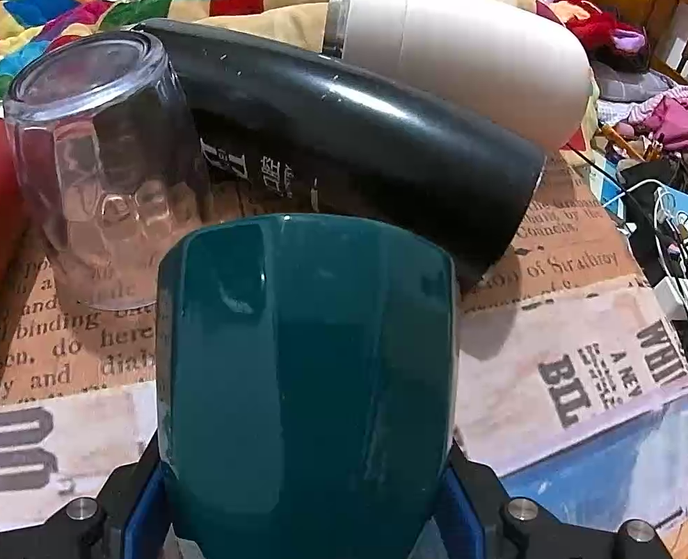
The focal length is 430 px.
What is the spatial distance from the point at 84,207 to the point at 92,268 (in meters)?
0.027

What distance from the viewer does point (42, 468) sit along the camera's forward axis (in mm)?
110

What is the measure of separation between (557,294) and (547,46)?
0.128 meters

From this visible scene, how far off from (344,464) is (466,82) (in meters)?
0.190

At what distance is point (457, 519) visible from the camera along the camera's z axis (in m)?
0.073

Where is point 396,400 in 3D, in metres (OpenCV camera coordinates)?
(0.009, 0.020, 0.070)

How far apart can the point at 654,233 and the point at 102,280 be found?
590 millimetres

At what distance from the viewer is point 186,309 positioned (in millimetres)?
70

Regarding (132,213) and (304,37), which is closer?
(132,213)

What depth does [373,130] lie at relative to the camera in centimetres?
14.0

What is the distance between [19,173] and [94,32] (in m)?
0.600

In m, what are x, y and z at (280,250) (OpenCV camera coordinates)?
(-0.010, -0.005, 0.067)

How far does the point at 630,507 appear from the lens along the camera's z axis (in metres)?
0.130

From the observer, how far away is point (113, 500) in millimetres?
65

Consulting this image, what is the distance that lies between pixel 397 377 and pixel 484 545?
35mm

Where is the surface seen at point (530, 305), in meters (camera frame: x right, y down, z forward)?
(0.084, 0.010, 0.179)

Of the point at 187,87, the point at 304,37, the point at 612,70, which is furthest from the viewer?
the point at 612,70

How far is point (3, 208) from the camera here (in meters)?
0.127

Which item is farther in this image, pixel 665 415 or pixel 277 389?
pixel 665 415

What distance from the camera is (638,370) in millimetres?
169

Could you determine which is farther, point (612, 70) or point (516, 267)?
point (612, 70)

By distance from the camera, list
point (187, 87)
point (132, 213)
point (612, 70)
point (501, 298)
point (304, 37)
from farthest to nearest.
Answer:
point (612, 70), point (304, 37), point (501, 298), point (187, 87), point (132, 213)

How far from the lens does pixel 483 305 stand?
0.175m
